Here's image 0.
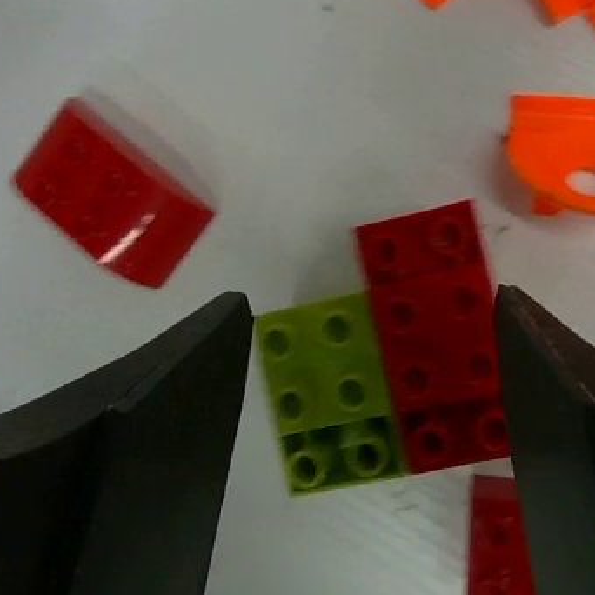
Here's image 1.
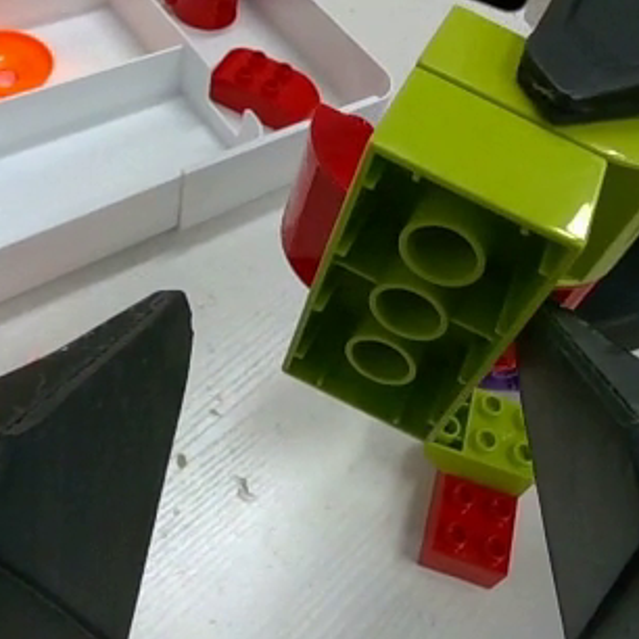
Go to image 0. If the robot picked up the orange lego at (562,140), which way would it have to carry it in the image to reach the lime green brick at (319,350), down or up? Down.
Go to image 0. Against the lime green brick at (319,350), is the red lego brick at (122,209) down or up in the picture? Up.
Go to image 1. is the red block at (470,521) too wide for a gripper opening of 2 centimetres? Yes.
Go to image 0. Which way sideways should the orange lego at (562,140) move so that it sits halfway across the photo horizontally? Left.
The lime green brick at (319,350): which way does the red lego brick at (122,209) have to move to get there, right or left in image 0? Right.
